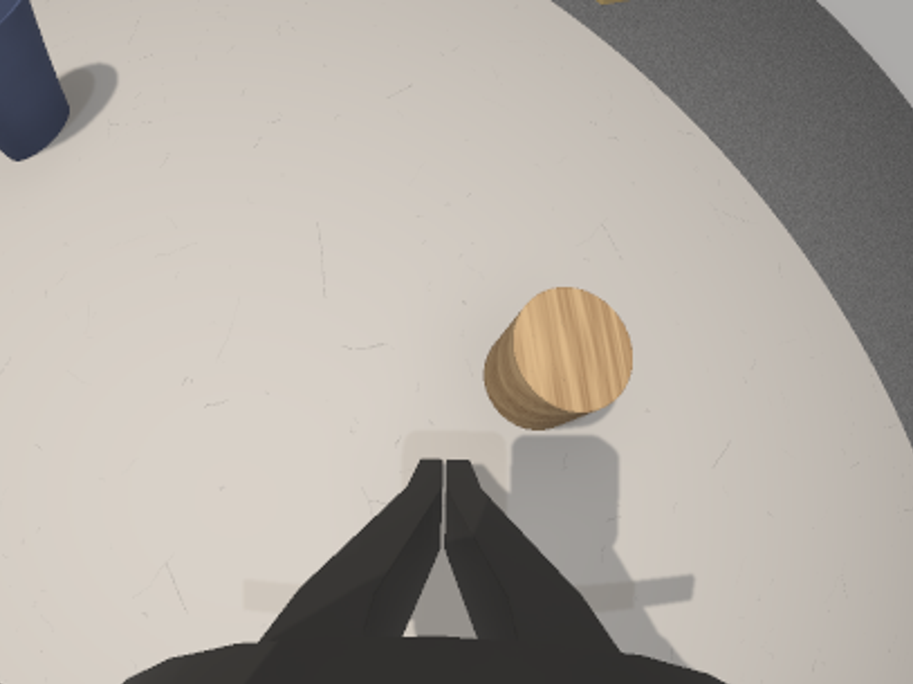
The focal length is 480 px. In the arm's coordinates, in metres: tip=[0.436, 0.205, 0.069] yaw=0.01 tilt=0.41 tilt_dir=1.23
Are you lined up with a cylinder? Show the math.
Cylinder: at (559, 359)
Where the gripper would land: (433, 488)
Offset right in the picture ≈ 0.032 m
Offset up in the picture ≈ 0.039 m
Picture right, in the arm's axes = (cos(yaw), sin(yaw)) = (cos(0.01), sin(0.01)) = (1.000, 0.010)
Picture up, in the arm's axes = (-sin(yaw), cos(yaw)) = (-0.010, 1.000)
Move = offset right × picture right + offset up × picture up = 0.032 × (1.000, 0.010) + 0.039 × (-0.010, 1.000) = (0.032, 0.039) m
Goal = tip + move = (0.436, 0.205) + (0.032, 0.039) = (0.468, 0.244) m
Length of the move = √(0.032² + 0.039²) = 0.050 m
Lined up (within 0.02 m)? 0.050 ≥ 0.02, so no
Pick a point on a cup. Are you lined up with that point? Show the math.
Cup: at (28, 99)
Where the gripper would land: (433, 488)
Offset right in the picture ≈ -0.212 m
Offset up in the picture ≈ 0.161 m
Picture right, in the arm's axes = (cos(yaw), sin(yaw)) = (cos(0.01), sin(0.01)) = (1.000, 0.010)
Picture up, in the arm's axes = (-sin(yaw), cos(yaw)) = (-0.010, 1.000)
Move = offset right × picture right + offset up × picture up = -0.212 × (1.000, 0.010) + 0.161 × (-0.010, 1.000) = (-0.214, 0.159) m
Goal = tip + move = (0.436, 0.205) + (-0.214, 0.159) = (0.222, 0.364) m
Length of the move = √((-0.214)² + 0.159²) = 0.267 m
Lined up (within 0.02 m)? 0.267 ≥ 0.02, so no
